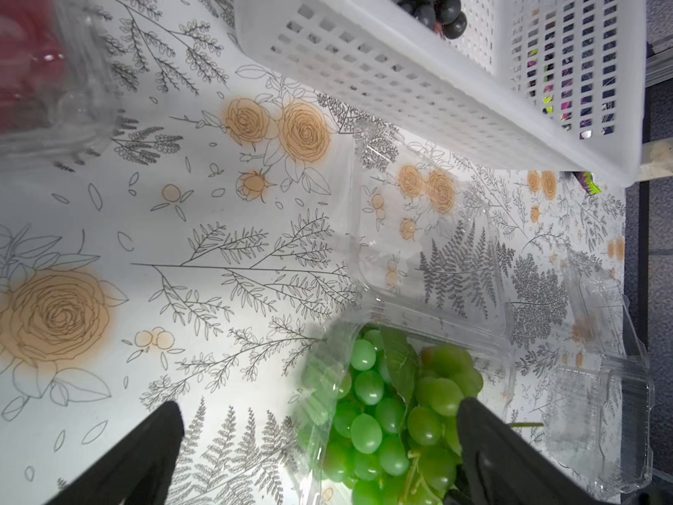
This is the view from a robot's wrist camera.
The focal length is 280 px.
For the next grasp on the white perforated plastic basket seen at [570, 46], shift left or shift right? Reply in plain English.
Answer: Aligning the TCP with the white perforated plastic basket seen at [570, 46] requires a shift to the right.
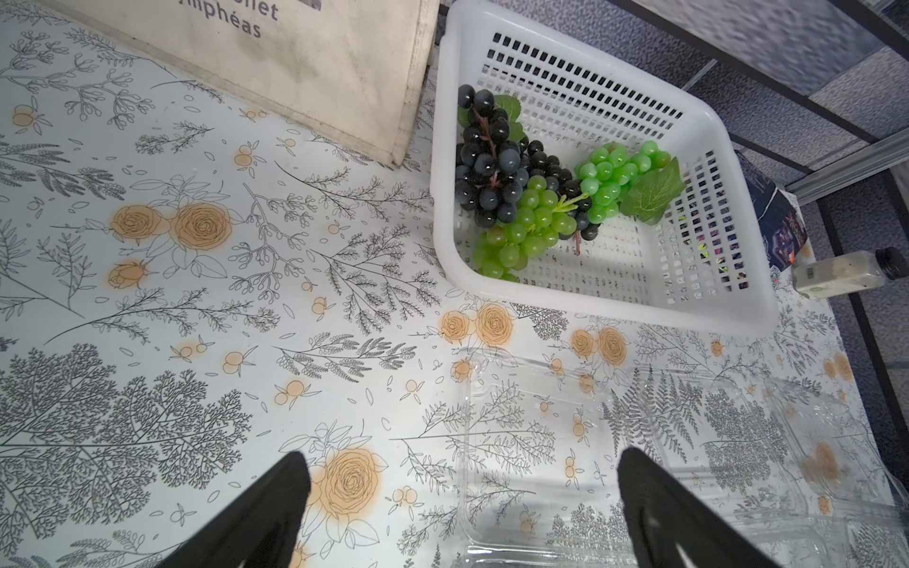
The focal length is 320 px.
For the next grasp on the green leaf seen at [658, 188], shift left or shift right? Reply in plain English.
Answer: Aligning the TCP with the green leaf seen at [658, 188] requires a shift to the right.
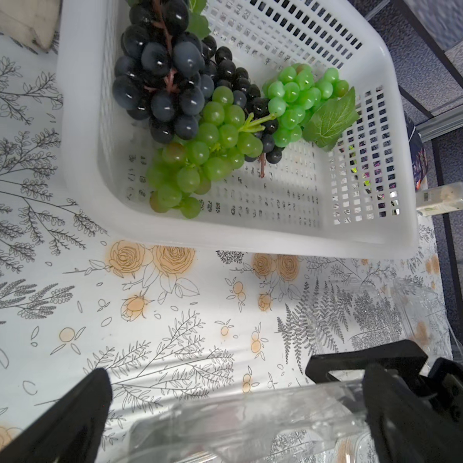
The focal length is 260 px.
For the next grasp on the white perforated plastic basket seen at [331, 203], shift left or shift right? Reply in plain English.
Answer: Aligning the TCP with the white perforated plastic basket seen at [331, 203] requires a shift to the right.
